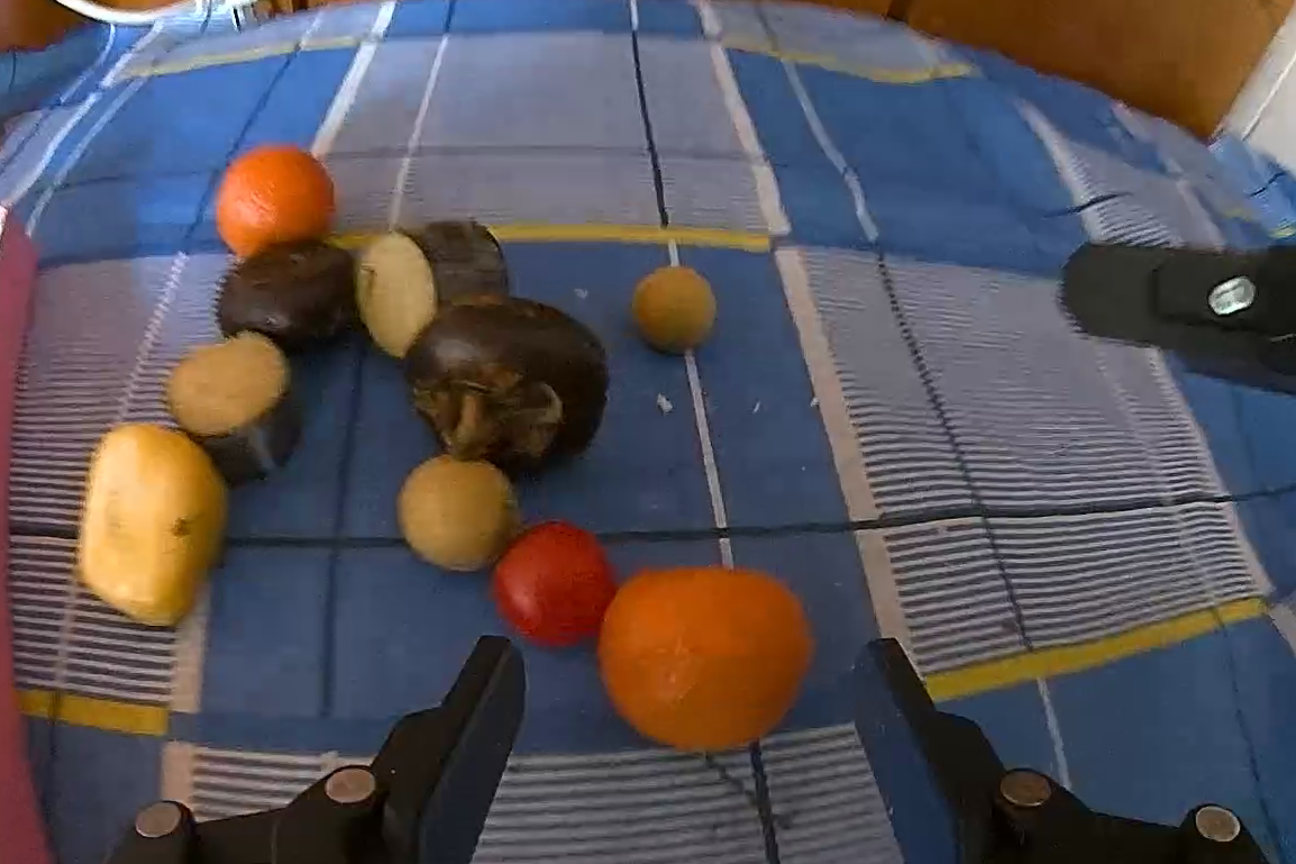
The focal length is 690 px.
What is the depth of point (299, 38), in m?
0.267
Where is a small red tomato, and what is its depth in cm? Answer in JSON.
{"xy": [553, 579], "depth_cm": 13.9}
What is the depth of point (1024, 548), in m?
0.186
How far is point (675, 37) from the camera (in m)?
0.301
